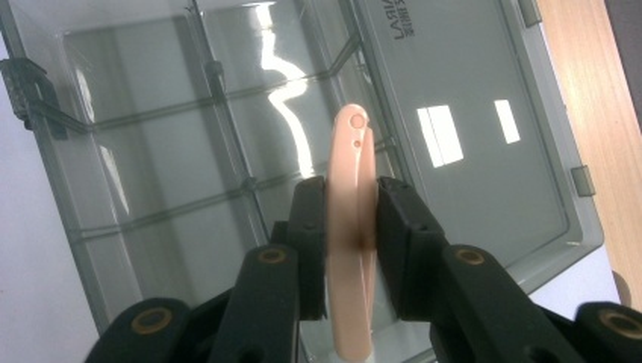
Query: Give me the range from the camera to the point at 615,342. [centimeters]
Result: Somewhere near 4.9cm.
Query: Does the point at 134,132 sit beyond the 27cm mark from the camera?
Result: no
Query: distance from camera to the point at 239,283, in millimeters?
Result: The point at 239,283 sits about 59mm away.
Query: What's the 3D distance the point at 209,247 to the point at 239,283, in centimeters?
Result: My estimate is 11.0cm.
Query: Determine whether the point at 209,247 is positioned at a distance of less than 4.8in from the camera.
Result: no
